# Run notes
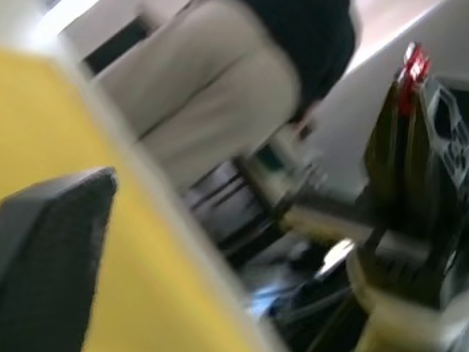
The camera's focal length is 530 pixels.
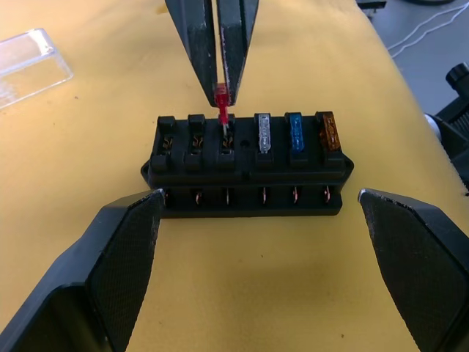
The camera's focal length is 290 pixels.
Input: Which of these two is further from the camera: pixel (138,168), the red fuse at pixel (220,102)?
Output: Pixel (138,168).
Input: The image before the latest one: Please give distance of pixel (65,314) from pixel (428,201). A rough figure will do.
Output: roughly 0.15 m
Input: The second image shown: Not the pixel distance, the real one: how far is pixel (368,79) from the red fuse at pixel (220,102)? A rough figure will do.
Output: It's about 0.13 m.
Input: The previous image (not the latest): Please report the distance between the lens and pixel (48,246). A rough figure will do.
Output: Pixel (48,246) sits about 0.07 m away.
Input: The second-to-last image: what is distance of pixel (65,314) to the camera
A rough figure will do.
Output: 0.08 m.
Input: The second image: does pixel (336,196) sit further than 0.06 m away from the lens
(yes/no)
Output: Yes
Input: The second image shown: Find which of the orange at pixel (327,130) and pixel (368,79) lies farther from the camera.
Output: I'd go with pixel (368,79).
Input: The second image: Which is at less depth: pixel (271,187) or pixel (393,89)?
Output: Looks like pixel (271,187).
